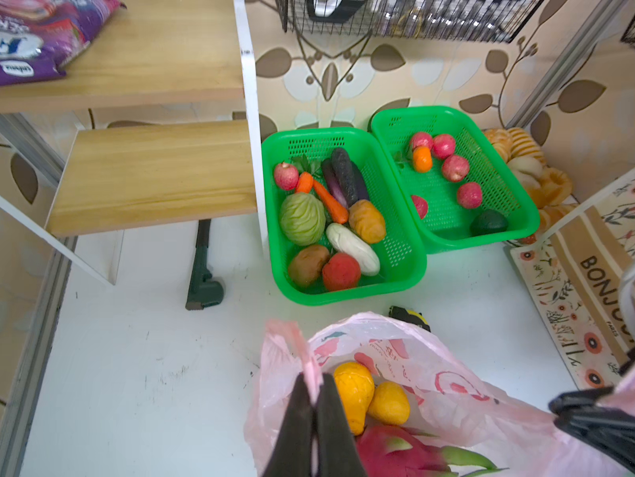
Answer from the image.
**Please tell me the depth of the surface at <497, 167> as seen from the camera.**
594 mm

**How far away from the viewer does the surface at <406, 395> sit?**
357 mm

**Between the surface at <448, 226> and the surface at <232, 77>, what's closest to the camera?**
the surface at <232, 77>

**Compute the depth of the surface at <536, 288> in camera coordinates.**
543 mm

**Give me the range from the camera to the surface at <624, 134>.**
590 mm

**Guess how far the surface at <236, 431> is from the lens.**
393 mm

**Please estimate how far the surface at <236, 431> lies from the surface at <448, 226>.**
554 mm

